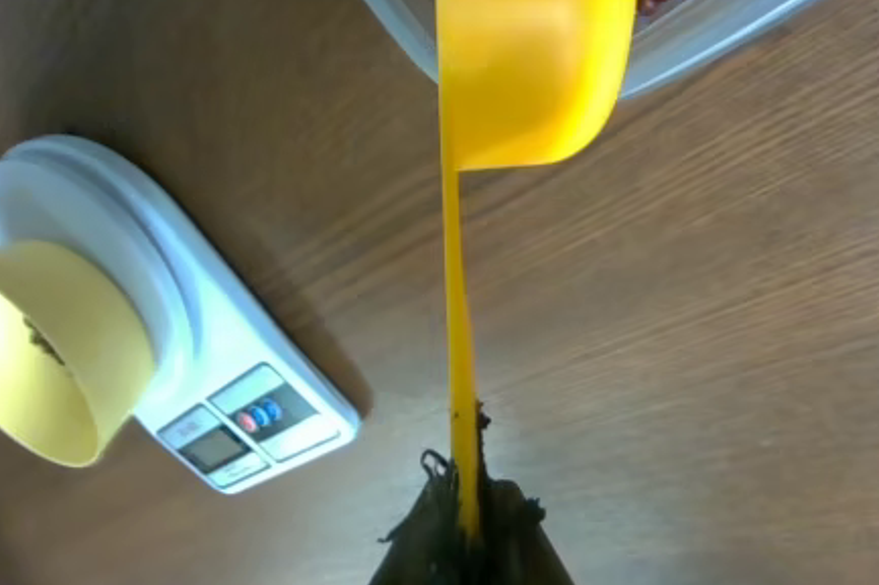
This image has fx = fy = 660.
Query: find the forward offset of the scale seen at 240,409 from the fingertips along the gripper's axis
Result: Roughly 22.2 centimetres
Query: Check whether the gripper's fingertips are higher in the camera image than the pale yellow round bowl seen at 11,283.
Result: No
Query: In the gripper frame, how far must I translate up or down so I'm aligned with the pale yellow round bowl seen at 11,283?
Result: 5.0 centimetres down
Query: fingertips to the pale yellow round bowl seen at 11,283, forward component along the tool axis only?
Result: Roughly 17.8 centimetres
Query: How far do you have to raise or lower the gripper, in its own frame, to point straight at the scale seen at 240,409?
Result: 14.7 centimetres down
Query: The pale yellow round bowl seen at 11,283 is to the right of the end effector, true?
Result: No
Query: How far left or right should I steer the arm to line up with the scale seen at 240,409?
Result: 13.3 centimetres to the left
